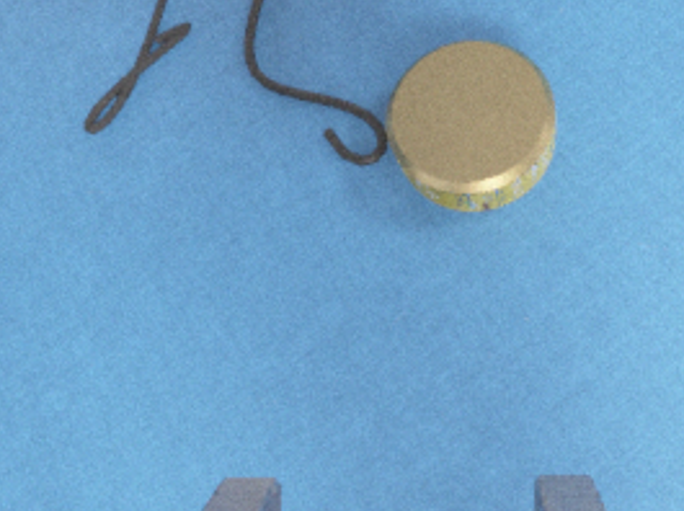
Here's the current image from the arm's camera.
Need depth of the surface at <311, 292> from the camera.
Estimated at 14.5 inches.
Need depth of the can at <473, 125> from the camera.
Estimated at 12.9 inches.
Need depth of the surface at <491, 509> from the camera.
Estimated at 12.3 inches.
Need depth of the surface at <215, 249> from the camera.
Estimated at 15.4 inches.
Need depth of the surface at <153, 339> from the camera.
Estimated at 15.3 inches.
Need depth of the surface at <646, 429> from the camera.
Estimated at 11.8 inches.
